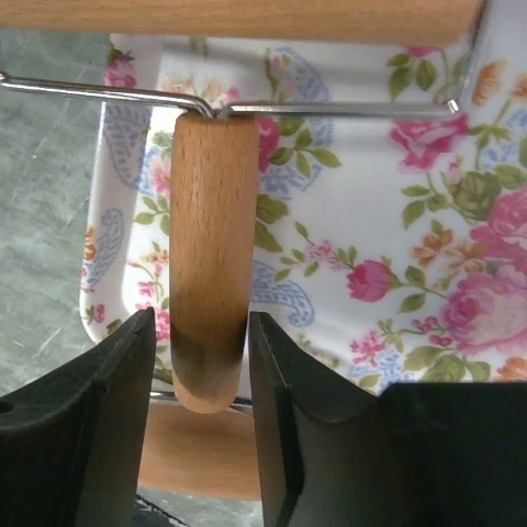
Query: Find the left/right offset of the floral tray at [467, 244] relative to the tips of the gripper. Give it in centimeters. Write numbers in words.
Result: right eight centimetres
